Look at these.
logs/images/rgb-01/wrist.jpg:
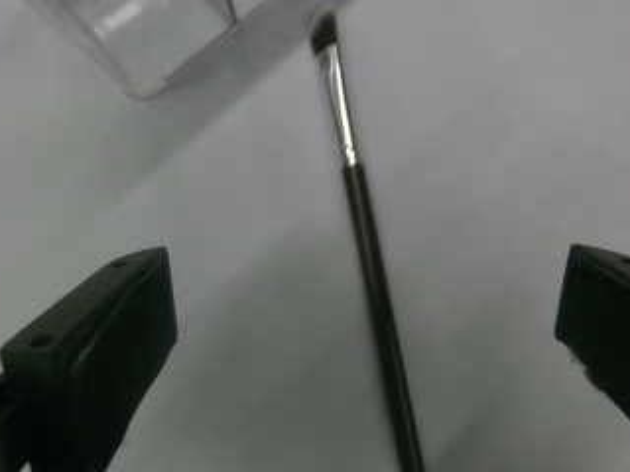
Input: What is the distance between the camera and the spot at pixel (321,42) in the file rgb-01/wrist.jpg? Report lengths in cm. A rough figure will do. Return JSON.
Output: {"estimate_cm": 15}
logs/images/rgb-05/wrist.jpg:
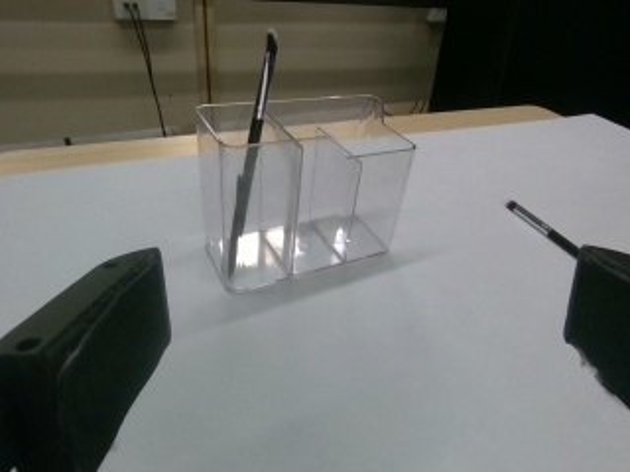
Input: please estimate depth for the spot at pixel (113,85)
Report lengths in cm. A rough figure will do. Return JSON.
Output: {"estimate_cm": 131}
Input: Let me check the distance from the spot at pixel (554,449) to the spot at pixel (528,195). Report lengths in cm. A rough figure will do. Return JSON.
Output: {"estimate_cm": 27}
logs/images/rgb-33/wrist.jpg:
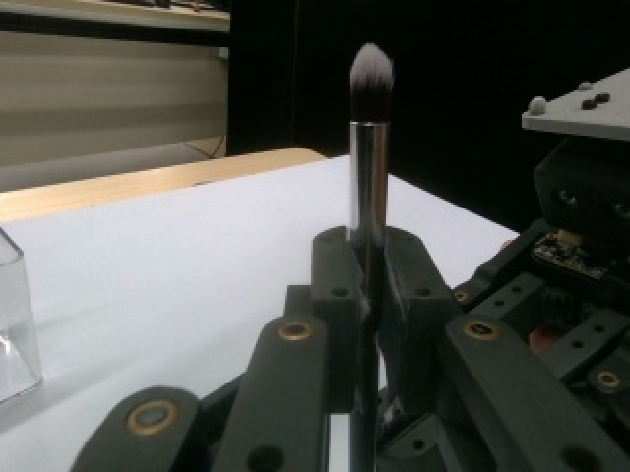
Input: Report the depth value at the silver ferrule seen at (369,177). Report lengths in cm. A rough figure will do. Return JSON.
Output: {"estimate_cm": 9}
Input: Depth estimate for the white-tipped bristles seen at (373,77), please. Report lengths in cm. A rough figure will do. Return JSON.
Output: {"estimate_cm": 8}
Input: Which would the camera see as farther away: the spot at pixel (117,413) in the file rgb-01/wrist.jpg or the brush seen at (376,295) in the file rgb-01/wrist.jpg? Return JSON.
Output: {"estimate": "brush seen at (376,295) in the file rgb-01/wrist.jpg"}
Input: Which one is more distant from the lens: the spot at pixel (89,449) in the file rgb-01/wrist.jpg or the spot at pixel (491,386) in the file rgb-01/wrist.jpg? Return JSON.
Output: {"estimate": "spot at pixel (491,386) in the file rgb-01/wrist.jpg"}
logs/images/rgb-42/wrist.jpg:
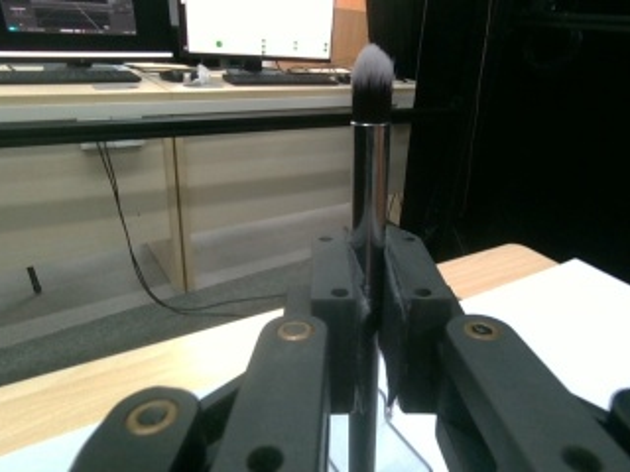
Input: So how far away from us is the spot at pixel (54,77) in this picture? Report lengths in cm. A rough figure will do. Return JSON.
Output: {"estimate_cm": 125}
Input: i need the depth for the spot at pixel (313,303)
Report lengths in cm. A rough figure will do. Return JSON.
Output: {"estimate_cm": 8}
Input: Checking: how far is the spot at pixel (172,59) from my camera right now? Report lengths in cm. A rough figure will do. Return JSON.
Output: {"estimate_cm": 152}
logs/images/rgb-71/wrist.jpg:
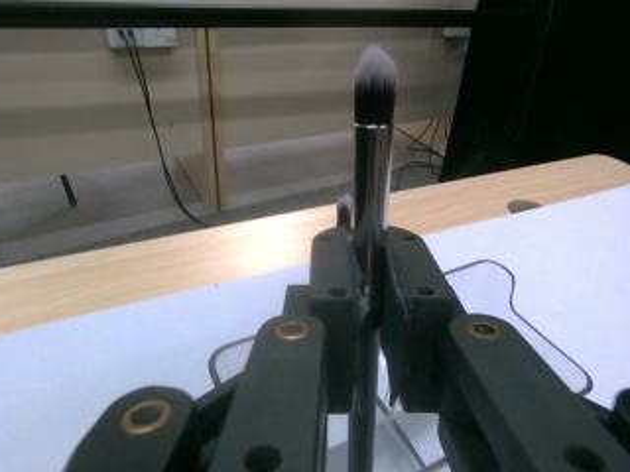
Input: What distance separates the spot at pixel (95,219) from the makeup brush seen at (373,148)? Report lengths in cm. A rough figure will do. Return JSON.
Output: {"estimate_cm": 160}
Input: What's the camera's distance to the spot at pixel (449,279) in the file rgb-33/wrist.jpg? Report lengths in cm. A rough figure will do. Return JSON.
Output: {"estimate_cm": 41}
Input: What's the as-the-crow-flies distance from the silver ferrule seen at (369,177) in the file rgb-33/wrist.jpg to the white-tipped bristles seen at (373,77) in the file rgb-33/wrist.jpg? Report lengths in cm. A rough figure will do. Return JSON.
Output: {"estimate_cm": 2}
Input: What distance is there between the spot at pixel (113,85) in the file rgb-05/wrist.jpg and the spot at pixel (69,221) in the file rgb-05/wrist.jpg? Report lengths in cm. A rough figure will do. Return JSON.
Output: {"estimate_cm": 118}
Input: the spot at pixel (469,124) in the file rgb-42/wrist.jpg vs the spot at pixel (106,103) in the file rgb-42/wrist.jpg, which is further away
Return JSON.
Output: {"estimate": "spot at pixel (469,124) in the file rgb-42/wrist.jpg"}
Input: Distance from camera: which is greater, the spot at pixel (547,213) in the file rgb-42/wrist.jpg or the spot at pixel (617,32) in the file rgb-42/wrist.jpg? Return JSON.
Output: {"estimate": "spot at pixel (547,213) in the file rgb-42/wrist.jpg"}
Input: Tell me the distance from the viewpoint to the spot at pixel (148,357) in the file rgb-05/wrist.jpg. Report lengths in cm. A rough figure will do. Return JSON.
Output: {"estimate_cm": 8}
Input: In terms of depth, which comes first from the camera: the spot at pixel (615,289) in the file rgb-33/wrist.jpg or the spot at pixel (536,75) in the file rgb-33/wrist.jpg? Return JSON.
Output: {"estimate": "spot at pixel (615,289) in the file rgb-33/wrist.jpg"}
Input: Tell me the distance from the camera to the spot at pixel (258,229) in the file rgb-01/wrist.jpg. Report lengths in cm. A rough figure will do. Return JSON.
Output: {"estimate_cm": 14}
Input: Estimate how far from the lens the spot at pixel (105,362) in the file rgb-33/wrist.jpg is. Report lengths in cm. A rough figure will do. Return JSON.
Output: {"estimate_cm": 26}
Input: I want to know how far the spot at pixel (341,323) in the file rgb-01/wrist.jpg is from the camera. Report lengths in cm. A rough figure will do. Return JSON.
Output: {"estimate_cm": 14}
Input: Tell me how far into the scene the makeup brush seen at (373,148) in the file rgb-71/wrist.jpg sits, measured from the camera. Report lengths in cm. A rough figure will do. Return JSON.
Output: {"estimate_cm": 9}
